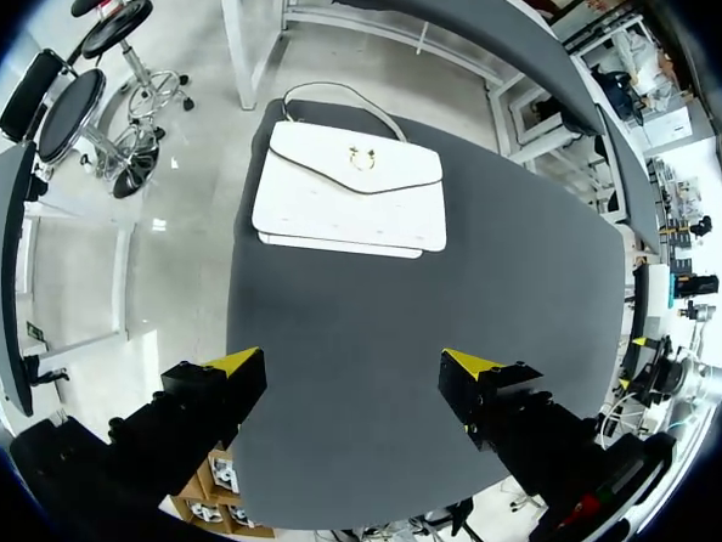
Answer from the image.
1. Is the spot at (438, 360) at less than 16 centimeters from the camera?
Nope
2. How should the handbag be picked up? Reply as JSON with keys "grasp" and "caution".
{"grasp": "lift it by the handle or grip both sides gently", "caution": "avoid scratching the white surface or pulling on the clasp"}
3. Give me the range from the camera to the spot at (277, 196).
22.4 centimeters
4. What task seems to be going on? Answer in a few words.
Handling a white handbag
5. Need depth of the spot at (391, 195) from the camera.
25.5 centimeters
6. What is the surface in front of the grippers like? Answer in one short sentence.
It is a plain dark grey tabletop in a bright, workshop-like room.
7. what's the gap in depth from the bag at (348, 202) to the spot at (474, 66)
98.4 centimeters
